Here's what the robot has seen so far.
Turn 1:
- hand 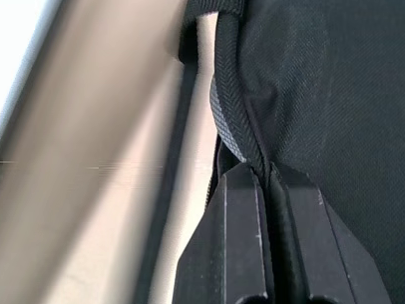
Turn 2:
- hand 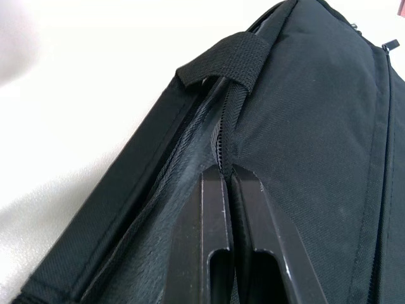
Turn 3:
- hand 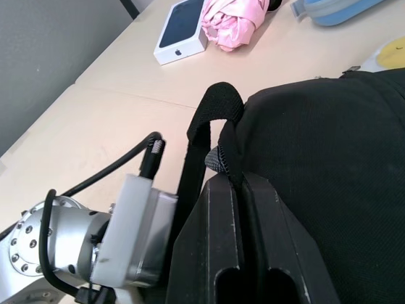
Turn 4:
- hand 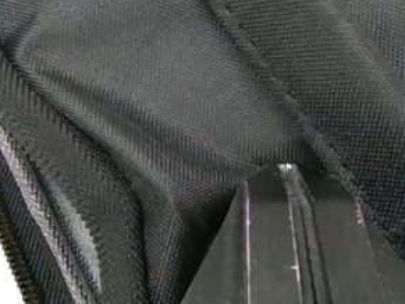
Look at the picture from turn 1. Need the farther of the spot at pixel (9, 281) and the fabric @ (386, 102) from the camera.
The spot at pixel (9, 281), I'd say.
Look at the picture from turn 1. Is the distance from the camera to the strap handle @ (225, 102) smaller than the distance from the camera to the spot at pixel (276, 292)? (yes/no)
no
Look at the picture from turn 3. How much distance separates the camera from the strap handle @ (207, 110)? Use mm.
It's roughly 133 mm from the lens.
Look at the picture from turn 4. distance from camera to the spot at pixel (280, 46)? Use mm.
Somewhere near 98 mm.
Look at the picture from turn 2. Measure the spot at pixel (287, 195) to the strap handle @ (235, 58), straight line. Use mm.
Around 65 mm.
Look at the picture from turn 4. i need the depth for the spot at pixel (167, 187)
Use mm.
I'd say 97 mm.
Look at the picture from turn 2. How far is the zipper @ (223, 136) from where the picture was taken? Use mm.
About 99 mm.
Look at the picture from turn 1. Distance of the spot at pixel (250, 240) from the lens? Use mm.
The spot at pixel (250, 240) sits about 66 mm away.
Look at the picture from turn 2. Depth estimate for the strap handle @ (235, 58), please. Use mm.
The strap handle @ (235, 58) sits about 106 mm away.
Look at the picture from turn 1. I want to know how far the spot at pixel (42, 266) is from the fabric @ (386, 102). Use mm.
Approximately 153 mm.
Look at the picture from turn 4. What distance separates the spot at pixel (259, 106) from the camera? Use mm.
Around 98 mm.
